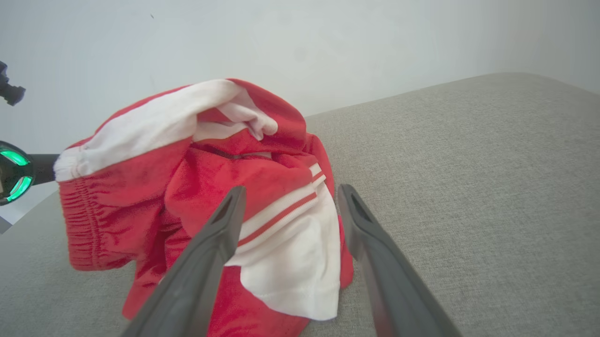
**How distant is the garment at pixel column 290, row 262 from the surface at column 274, row 129?**
10.1 cm.

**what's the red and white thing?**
a piece of clothing

**Answer this for the image: the surface at column 281, row 121 closer to the camera than the garment at pixel column 290, row 262? (Y/N)**
N.

**I'd like the distance from the camera to the surface at column 419, row 27.**
47.2 cm.

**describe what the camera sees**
A crumpled velvety garment sits on a grey fabric surface in front of a pale wall, with two gripper fingers in the foreground and part of another device at the left edge.

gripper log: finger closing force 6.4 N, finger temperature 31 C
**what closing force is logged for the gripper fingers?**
6.4 N

**Where along the depth axis is the surface at column 467, row 86, counting from the camera?**
36.2 cm.

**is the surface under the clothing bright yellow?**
no, it's grey

